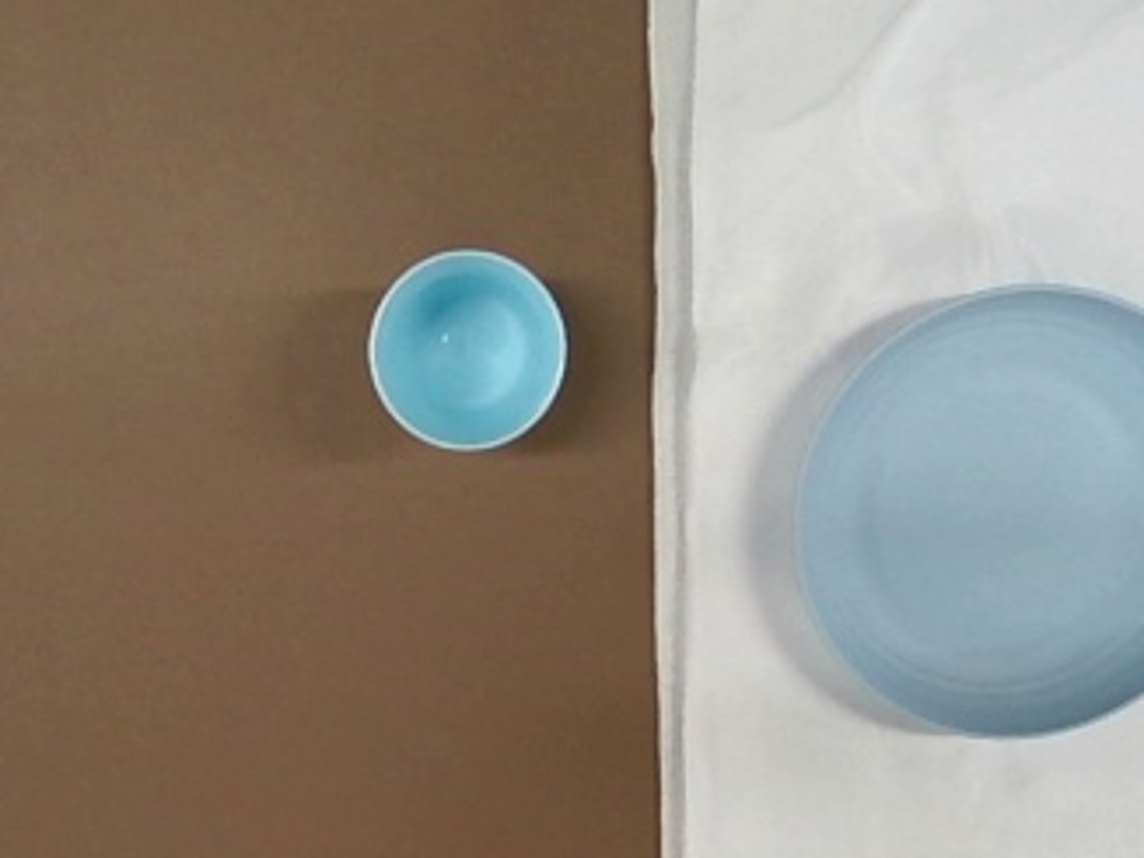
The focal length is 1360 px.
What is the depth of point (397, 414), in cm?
58.5
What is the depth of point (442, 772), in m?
0.644
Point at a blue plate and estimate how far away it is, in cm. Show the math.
Pixel: (1030, 478)
Edge pixels: (1025, 288), (1025, 733)
Span in the image = 733 - 288 = 445 px
Real span ~ 19.6 cm
Depth = focal length * real span / span in the image = 1360 * 19.6 / 445 = 59.9 cm
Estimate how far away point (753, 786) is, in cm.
63.5
